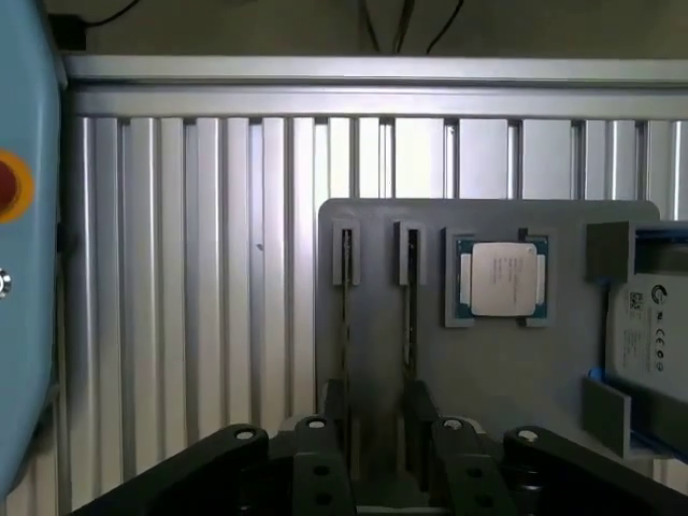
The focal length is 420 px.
Can you tell how far the processor @ column 500, row 277 is from the camera, in mm? A rough figure will do. Roughly 240 millimetres from the viewpoint.
Need depth of the ram @ column 409, row 306 from the camera. Give it in mm. A rough figure will do. Depth: 242 millimetres.
Checking: how far is the gray holder @ column 371, row 230 from my camera right now, in mm? A rough figure will do. Depth: 252 millimetres.
Judging by depth only, is the hard drive @ column 650, row 324 nearer to the viewer than the point at column 598, row 218? Yes or no? yes
Could you estimate how far the blue panel @ column 16, row 270 is from the camera, in mm? A rough figure will do. The camera is 214 millimetres from the blue panel @ column 16, row 270.
Okay, the point at column 615, row 203 versus the point at column 598, row 45: which one's closer to the camera? the point at column 615, row 203
Determine whether the point at column 306, row 103 is positioned farther from the camera than the point at column 360, row 44. Yes or no? no
